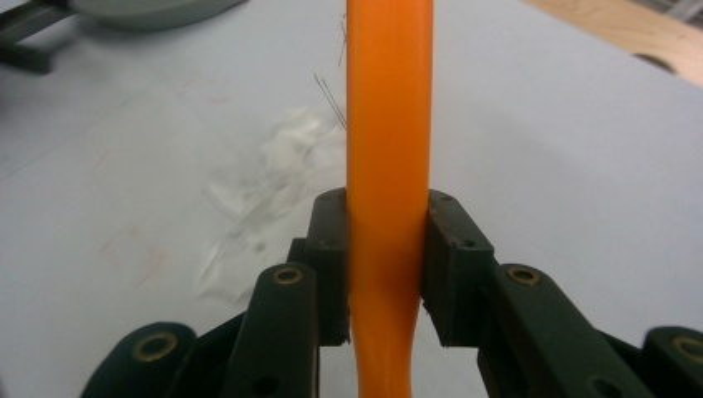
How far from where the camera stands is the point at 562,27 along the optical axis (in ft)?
1.064

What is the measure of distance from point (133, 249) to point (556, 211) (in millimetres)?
292

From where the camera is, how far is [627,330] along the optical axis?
0.207 m

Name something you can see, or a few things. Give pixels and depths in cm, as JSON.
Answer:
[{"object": "orange handle", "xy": [387, 166], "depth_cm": 8.8}]

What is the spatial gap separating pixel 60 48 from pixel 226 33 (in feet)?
0.539

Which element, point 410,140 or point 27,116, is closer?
point 410,140

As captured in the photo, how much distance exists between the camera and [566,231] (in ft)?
0.775

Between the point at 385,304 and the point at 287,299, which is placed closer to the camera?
the point at 287,299

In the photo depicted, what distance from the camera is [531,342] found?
5.4 centimetres

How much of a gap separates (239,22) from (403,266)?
1.140ft

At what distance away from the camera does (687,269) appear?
0.221 metres

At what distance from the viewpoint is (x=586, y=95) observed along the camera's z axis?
0.943 feet

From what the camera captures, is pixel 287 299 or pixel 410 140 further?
pixel 410 140

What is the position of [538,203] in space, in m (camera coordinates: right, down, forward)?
(0.129, 0.003, 0.247)

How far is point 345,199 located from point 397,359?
0.048 metres

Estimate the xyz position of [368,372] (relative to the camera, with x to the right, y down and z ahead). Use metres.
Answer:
(0.005, 0.051, 0.105)

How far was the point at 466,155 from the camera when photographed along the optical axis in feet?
0.878

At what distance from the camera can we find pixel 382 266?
0.093 metres
